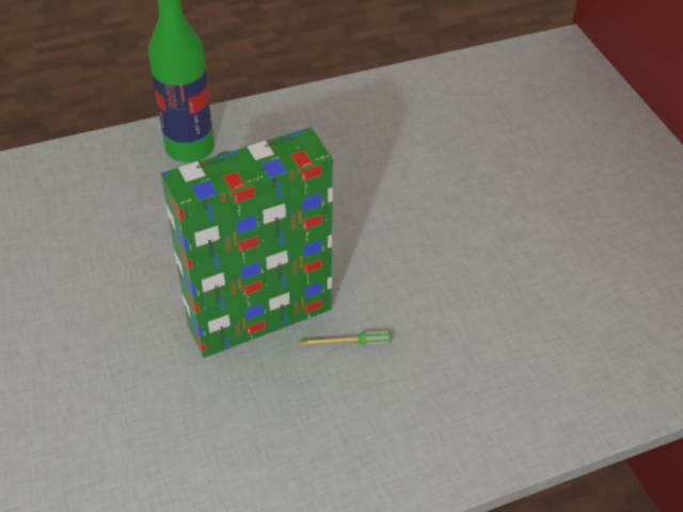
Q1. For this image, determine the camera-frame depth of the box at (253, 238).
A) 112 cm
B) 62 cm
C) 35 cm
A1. A

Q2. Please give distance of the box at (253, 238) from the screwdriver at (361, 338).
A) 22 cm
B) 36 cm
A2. A

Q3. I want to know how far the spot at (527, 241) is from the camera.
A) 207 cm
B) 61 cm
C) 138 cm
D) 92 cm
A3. C

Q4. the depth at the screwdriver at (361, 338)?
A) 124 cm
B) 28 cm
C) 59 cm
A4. A

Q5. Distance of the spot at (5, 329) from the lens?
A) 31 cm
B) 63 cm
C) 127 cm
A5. C

